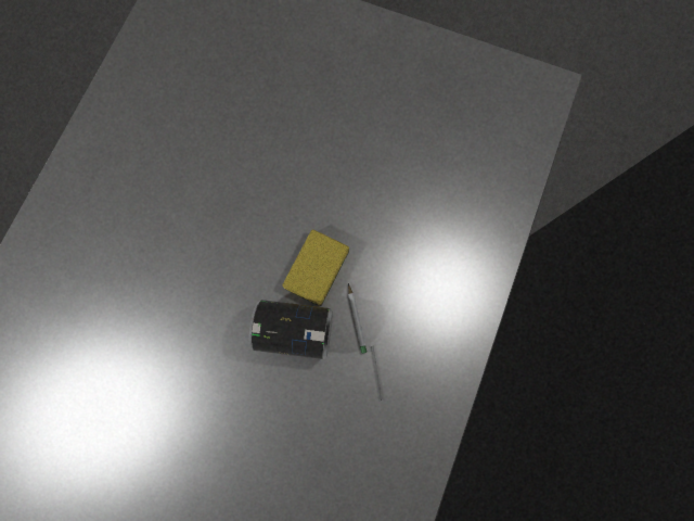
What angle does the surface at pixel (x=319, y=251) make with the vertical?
90 degrees
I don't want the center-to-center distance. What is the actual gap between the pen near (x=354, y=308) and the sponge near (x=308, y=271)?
21 millimetres
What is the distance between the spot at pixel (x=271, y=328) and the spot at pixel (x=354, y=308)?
136 millimetres
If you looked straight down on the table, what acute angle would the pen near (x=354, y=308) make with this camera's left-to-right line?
77 degrees
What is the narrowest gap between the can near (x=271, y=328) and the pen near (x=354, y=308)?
33 millimetres
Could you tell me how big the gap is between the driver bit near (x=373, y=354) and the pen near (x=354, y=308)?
7 millimetres
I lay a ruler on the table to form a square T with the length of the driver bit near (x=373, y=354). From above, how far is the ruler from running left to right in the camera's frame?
6 degrees
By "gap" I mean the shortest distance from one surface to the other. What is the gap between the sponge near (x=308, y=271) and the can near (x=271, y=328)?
6 millimetres
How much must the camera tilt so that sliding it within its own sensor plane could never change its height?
12 degrees
